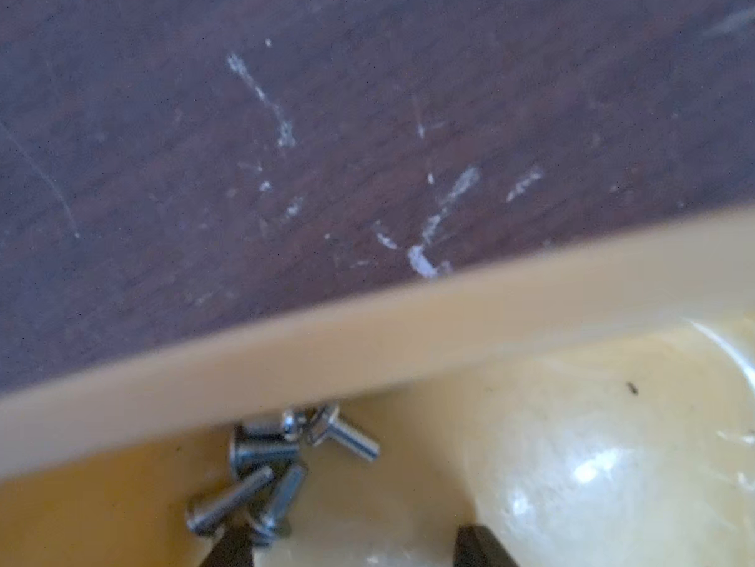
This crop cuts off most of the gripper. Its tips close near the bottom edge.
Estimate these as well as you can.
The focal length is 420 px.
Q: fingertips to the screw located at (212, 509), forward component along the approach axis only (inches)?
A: roughly 0.3 inches
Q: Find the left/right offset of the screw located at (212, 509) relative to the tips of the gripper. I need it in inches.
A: left by 1.3 inches
